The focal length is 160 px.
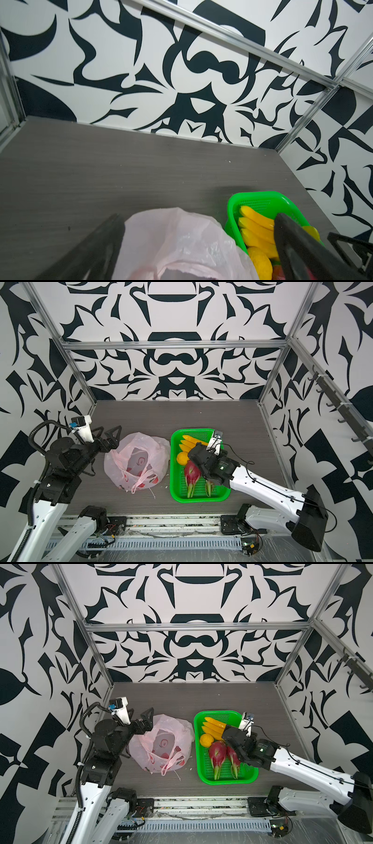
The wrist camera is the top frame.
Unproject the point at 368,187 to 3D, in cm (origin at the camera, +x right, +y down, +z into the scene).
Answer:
(72.4, 17.6, 57.6)

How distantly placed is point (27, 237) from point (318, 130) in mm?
1100

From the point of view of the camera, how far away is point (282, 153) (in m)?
0.938

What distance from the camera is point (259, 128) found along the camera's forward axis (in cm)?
81.6

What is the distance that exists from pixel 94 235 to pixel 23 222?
0.404 meters

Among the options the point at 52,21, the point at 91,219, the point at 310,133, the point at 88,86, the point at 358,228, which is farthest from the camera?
the point at 310,133

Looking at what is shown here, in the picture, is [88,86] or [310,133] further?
[310,133]

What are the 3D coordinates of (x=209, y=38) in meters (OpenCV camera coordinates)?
(0.078, -0.316, 0.504)

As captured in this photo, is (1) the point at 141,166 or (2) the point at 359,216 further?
(2) the point at 359,216

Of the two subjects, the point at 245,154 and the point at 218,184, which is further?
the point at 245,154

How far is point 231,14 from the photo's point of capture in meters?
0.466

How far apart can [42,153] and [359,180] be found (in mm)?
1122

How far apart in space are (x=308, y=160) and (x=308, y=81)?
0.381 metres

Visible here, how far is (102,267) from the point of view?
0.268ft

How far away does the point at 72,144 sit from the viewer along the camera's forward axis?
0.504 m

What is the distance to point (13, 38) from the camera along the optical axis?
42.7 centimetres

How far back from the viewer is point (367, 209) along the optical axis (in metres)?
0.574

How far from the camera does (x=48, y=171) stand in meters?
0.428

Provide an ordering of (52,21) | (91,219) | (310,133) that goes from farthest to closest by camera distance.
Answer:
(310,133)
(52,21)
(91,219)

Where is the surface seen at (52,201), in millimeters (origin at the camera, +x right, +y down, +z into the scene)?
(-303, 131, 386)

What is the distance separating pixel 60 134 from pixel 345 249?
0.767 metres

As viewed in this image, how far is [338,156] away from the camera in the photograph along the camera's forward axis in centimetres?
67.4

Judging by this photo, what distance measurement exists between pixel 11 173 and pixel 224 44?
677 millimetres
